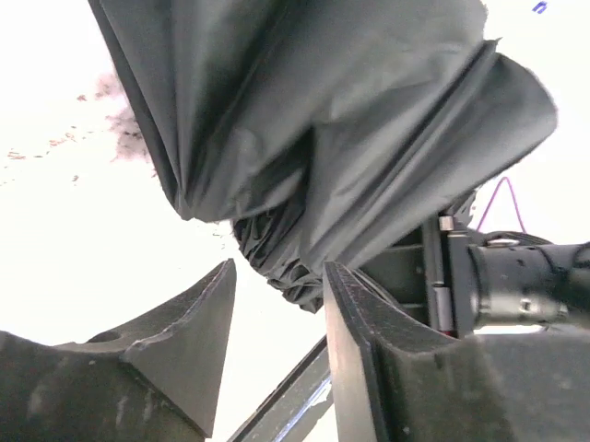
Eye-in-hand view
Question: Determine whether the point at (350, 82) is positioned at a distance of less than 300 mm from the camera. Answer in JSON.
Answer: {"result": true}

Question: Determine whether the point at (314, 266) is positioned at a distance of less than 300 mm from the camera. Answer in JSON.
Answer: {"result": true}

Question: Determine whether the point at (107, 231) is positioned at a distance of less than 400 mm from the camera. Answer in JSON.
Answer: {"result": true}

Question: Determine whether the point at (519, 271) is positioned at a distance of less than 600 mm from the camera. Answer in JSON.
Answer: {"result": true}

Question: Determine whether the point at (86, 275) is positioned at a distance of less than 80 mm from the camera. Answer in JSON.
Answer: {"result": false}

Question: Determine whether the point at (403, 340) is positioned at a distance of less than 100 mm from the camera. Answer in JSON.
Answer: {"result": true}

